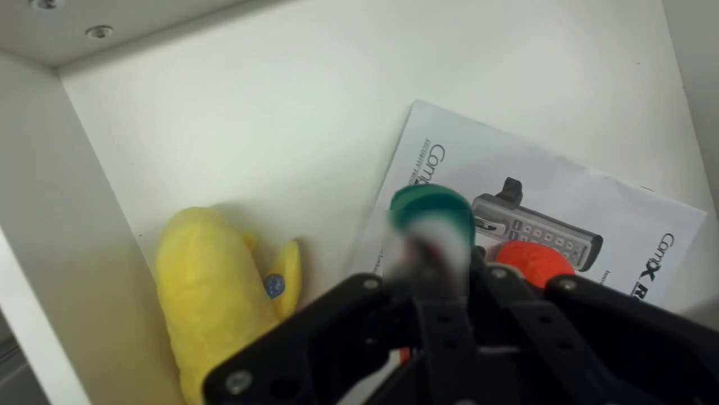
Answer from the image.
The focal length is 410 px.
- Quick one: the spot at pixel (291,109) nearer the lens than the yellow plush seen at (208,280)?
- No
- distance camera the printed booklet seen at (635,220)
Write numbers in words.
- Two hundred seventy-two millimetres
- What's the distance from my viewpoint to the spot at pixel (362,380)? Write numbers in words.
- One hundred seventeen millimetres
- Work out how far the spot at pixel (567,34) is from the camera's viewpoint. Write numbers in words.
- Two hundred fifty-seven millimetres
